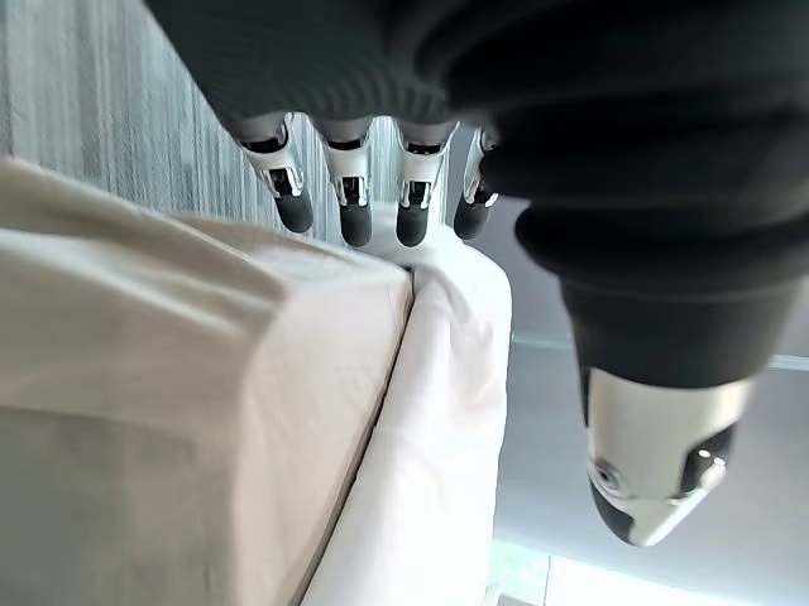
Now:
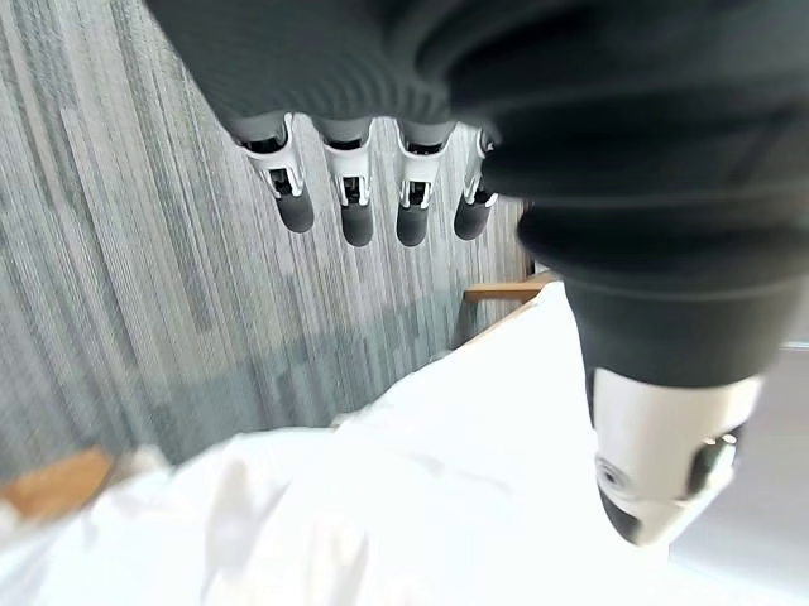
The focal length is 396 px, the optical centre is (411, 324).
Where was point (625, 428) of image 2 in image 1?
on the gripper
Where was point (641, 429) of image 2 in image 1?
on the gripper
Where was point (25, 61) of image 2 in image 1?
out of view
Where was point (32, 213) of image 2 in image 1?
out of view
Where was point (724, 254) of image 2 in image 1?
on the gripper
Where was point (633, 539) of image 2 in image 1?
on the gripper
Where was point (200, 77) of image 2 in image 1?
on the gripper
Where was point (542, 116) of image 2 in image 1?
on the gripper
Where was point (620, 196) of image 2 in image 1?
on the gripper
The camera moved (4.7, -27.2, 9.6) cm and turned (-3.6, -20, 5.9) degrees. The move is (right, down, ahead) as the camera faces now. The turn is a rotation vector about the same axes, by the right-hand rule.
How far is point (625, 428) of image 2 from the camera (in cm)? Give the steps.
In image 1: it moves with the camera, so can't triangulate
Depth by eye ~ 8.0 cm
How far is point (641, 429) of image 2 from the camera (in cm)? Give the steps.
In image 1: it moves with the camera, so can't triangulate
Depth by eye ~ 7.8 cm
